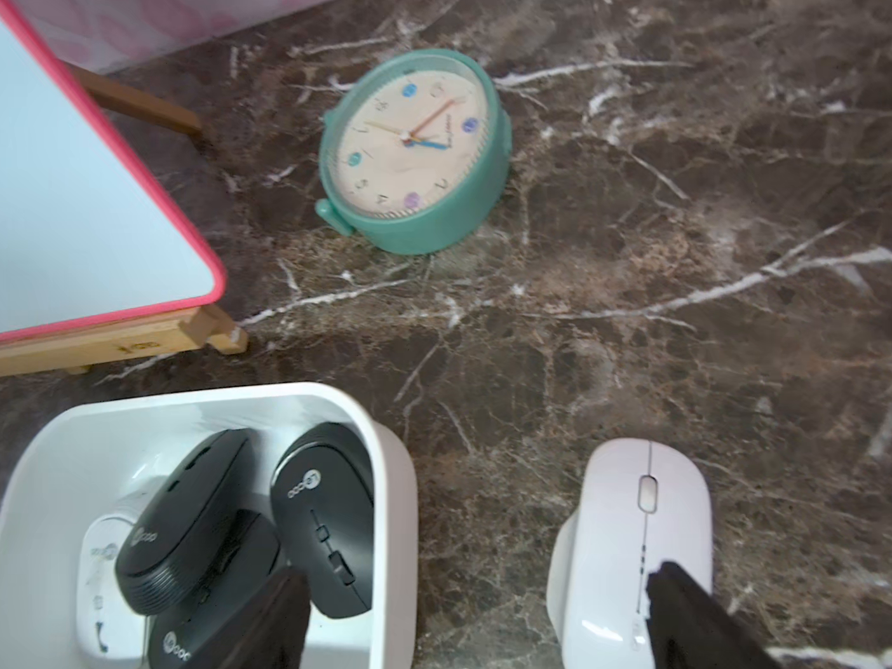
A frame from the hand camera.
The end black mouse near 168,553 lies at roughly 22.0 cm from the camera.
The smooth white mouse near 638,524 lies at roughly 18.8 cm from the camera.
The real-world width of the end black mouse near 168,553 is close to 4.8 cm.
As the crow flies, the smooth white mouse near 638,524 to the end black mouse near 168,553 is 23.4 cm.
